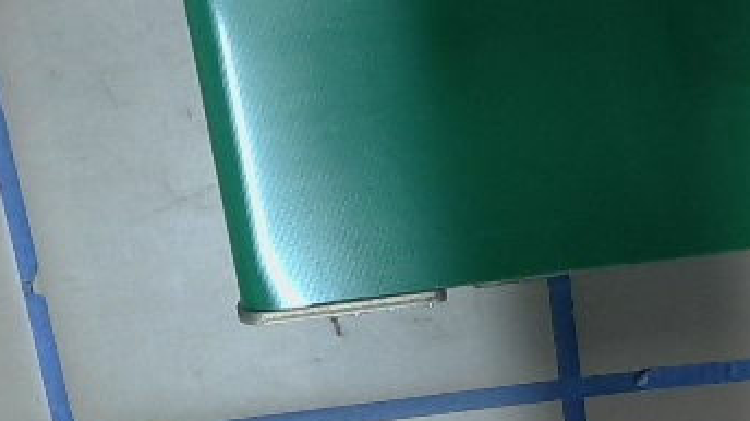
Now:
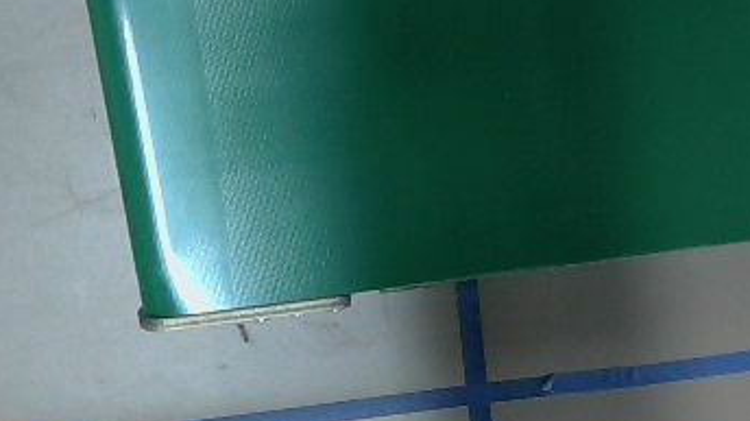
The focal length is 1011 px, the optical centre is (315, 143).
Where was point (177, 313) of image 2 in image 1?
[274, 307]
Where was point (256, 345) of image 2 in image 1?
[349, 339]
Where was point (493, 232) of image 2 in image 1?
[588, 227]
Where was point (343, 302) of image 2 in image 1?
[436, 296]
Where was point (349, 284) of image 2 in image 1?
[443, 279]
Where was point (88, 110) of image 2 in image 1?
[183, 109]
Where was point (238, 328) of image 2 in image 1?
[332, 322]
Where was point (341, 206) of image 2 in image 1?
[434, 201]
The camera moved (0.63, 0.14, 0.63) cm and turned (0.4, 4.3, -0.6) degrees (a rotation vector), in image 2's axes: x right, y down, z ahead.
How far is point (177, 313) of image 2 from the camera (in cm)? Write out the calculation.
Match in image 1: (274, 307)
Lens distortion: small
With the camera's turn undone = (274, 307) rotated by (-0.4, -4.3, 0.6) degrees = (196, 314)
Shift in x = 196 − 177 = 19 px
Pixels from centre = 196 − 315 = -119 px
Depth = (focal length × move right − pixels from centre × move ahead) ÷ shift = (1011 × 0.63 − (-119) × 0.63) ÷ 19 = (636.93 − (-74.97)) ÷ 19 = 711.9 ÷ 19 = 37.5 cm
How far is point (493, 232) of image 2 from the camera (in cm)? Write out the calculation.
Match in image 1: (588, 227)
Lens distortion: small
With the camera's turn undone = (588, 227) rotated by (-0.4, -4.3, 0.6) degrees = (507, 235)
Shift in x = 507 − 493 = 14 px
Pixels from centre = 507 − 315 = 192 px
Depth = (focal length × move right − pixels from centre × move ahead) ÷ shift = (1011 × 0.63 − 192 × 0.63) ÷ 14 = (636.93 − 120.96) ÷ 14 = 515.97 ÷ 14 = 36.9 cm
